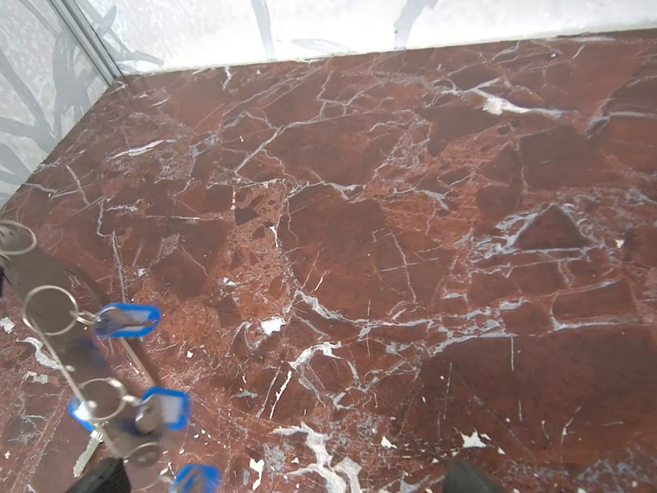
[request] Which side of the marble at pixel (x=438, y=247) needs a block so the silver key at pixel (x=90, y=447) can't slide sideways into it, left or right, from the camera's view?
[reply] Left.
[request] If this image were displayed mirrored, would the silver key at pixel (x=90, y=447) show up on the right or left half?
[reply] Right.
